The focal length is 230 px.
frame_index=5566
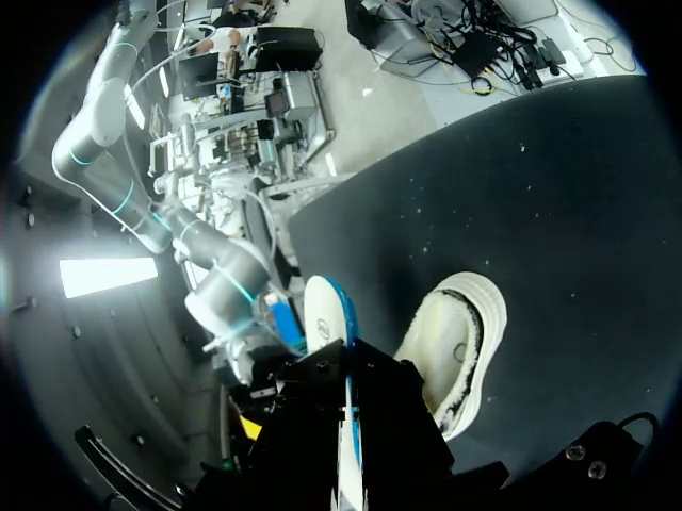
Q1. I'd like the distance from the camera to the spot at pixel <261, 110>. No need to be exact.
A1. 1.58 meters

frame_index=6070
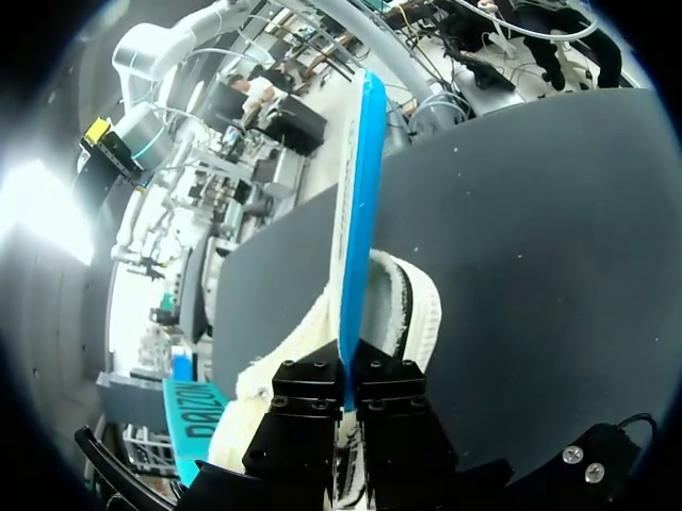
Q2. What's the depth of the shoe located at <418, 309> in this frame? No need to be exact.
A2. 0.13 meters

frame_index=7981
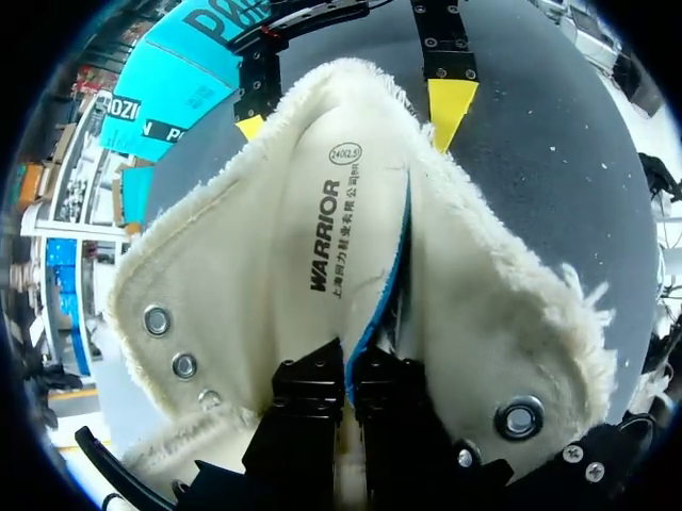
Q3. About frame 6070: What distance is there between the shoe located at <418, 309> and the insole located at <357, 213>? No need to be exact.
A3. 0.08 meters

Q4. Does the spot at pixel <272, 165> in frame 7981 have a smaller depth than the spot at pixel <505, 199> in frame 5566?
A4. yes

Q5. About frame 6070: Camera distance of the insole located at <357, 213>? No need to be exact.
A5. 0.08 meters

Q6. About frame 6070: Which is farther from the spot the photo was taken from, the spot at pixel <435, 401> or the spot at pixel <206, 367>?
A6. the spot at pixel <206, 367>

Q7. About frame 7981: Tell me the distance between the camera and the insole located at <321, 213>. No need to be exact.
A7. 0.10 meters

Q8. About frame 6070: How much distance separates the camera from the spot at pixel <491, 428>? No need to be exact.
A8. 0.10 meters

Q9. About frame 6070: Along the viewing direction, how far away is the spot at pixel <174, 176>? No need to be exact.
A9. 1.24 meters

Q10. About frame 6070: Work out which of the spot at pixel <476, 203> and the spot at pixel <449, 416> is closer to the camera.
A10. the spot at pixel <449, 416>

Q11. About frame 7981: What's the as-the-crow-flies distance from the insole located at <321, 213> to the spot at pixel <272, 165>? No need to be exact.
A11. 0.03 meters

